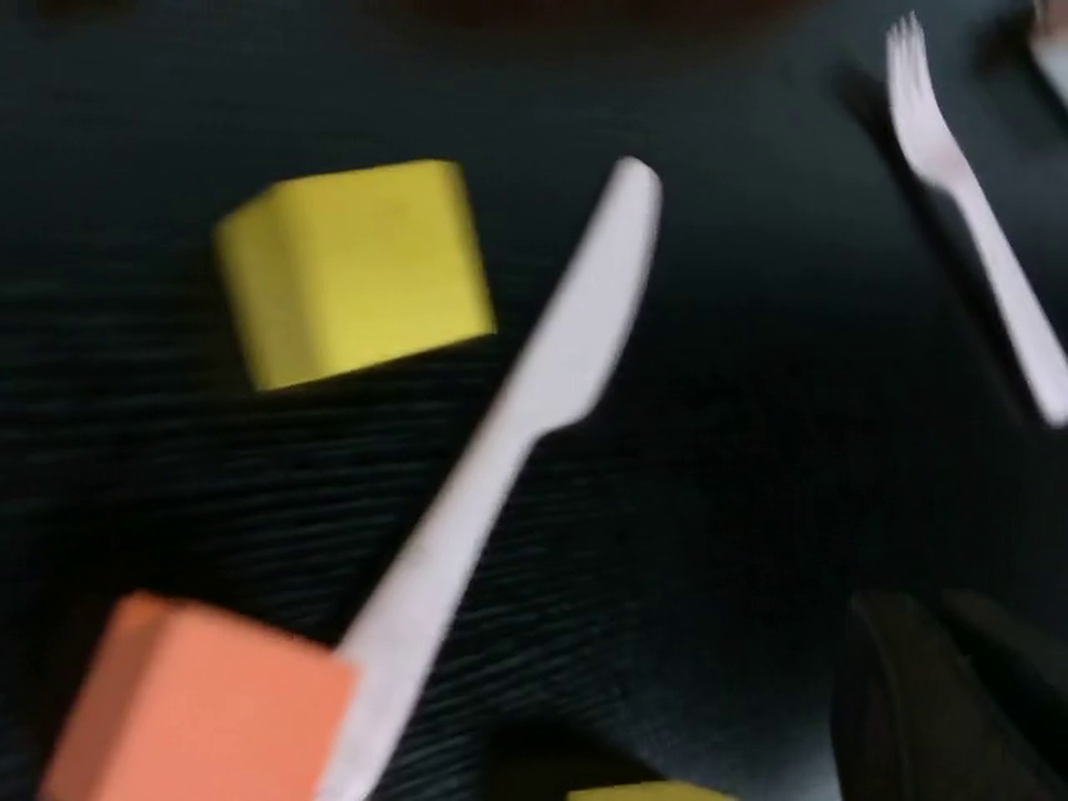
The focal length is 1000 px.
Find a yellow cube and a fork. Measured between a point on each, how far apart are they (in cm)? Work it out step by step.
Yellow cube: pixel (354, 267), depth ≈ 20.5 cm
Fork: pixel (931, 151), depth ≈ 40.2 cm
Difference in the image plane ≈ 20.9 cm
Depth difference = 40.2 - 20.5 = 19.7 cm
Distance = sqrt(difference in the image plane^2 + depth difference^2) = sqrt(20.9^2 + 19.7^2) = 28.7 cm
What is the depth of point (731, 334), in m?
0.32
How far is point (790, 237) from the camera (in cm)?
34.5
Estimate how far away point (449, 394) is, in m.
0.26
